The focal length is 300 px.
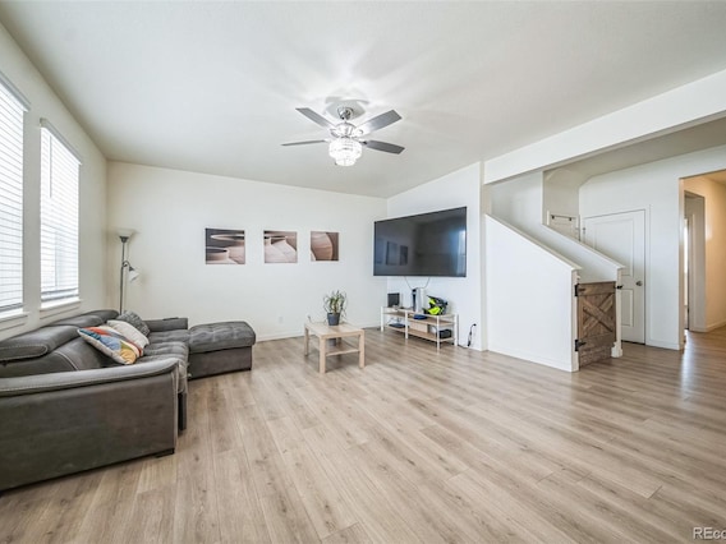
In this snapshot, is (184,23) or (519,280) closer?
(184,23)

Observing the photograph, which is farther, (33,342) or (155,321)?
(155,321)

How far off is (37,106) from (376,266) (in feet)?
14.9

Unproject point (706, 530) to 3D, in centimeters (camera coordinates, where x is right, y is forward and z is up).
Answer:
(157, 135, -118)

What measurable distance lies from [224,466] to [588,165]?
5.99 m

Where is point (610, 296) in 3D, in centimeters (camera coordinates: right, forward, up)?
(332, 398, -33)

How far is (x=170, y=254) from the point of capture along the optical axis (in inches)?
179

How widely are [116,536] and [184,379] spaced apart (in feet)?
3.60

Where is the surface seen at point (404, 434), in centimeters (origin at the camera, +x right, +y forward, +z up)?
(31, 220, -120)

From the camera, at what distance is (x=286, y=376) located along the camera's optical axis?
3465mm

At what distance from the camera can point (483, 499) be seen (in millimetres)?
1570

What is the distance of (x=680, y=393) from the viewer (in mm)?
2777

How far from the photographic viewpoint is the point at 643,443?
6.62ft

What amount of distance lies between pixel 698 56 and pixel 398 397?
3476mm

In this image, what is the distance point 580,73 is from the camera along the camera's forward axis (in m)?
2.26

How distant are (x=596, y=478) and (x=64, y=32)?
420 centimetres

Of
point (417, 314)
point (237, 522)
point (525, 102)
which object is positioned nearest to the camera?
point (237, 522)

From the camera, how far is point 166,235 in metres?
4.53

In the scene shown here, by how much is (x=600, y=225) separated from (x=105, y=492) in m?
6.99

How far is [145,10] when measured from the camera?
174cm

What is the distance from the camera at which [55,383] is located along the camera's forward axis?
67.7 inches

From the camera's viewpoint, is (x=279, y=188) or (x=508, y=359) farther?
(x=279, y=188)

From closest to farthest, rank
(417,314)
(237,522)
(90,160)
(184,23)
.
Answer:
(237,522)
(184,23)
(90,160)
(417,314)
